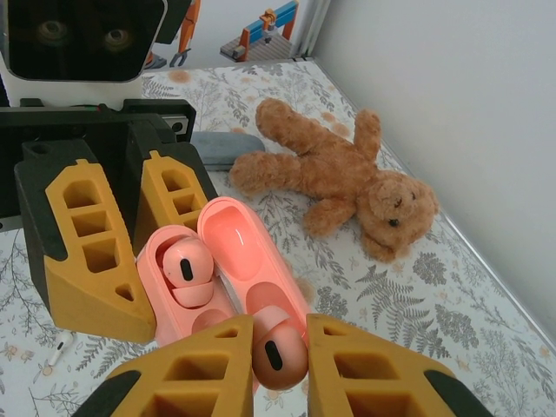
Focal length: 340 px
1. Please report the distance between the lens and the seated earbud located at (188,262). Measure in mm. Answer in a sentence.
The seated earbud located at (188,262) appears at a camera distance of 103 millimetres.
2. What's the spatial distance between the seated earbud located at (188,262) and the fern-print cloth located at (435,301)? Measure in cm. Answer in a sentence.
As the crow flies, the seated earbud located at (188,262) to the fern-print cloth located at (435,301) is 49.8 centimetres.
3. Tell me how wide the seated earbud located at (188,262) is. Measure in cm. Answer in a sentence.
From the image, the width of the seated earbud located at (188,262) is estimated at 1.4 centimetres.
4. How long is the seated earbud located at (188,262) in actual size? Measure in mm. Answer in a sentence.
The estimated length of the seated earbud located at (188,262) is 22 millimetres.
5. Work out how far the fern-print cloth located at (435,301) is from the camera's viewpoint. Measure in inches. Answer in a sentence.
The distance from the camera to the fern-print cloth located at (435,301) is 20.0 inches.
